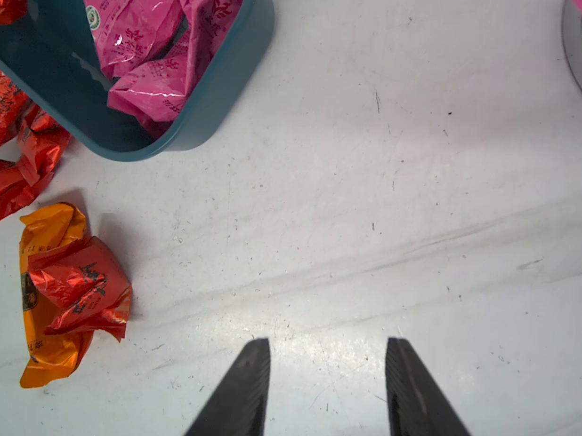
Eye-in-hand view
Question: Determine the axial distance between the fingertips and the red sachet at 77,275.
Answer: The forward distance from the fingertips along the approach axis to the red sachet at 77,275 is 11.0 centimeters.

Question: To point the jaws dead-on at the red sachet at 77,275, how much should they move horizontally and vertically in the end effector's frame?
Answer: The alignment correction needed for the red sachet at 77,275 in the end effector's frame is 18.4 centimeters to the left and 7.3 centimeters down.

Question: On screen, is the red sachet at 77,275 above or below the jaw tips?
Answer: In the camera image, the red sachet at 77,275 is above the jaw tips.

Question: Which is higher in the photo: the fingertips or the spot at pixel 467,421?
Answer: In the photo, the fingertips appear higher than the spot at pixel 467,421.

